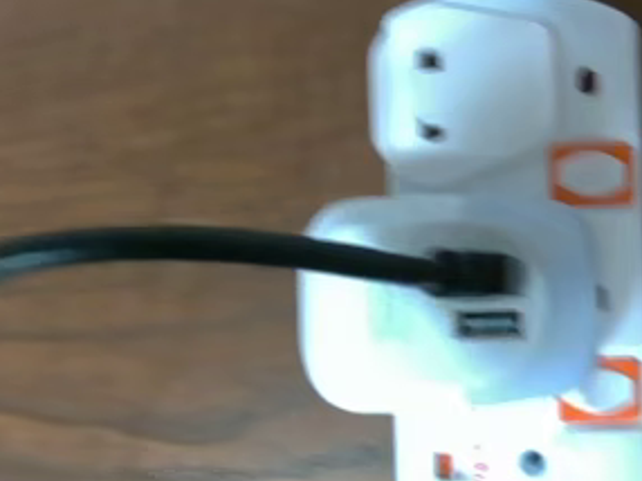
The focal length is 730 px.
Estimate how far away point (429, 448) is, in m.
0.19
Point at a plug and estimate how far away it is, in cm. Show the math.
Location: (400, 345)
Edge pixels: (302, 308), (593, 293)
Size in pixels = √((593 − 302)² + (308 − 293)²) = 291 px
Actual size ≈ 6.6 cm
Depth = focal length × actual size / size in pixels = 730 × 6.6 / 291 = 16.6 cm
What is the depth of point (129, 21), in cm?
25.5
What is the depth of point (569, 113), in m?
0.19
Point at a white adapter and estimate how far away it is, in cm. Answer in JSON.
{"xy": [506, 64], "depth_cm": 18.6}
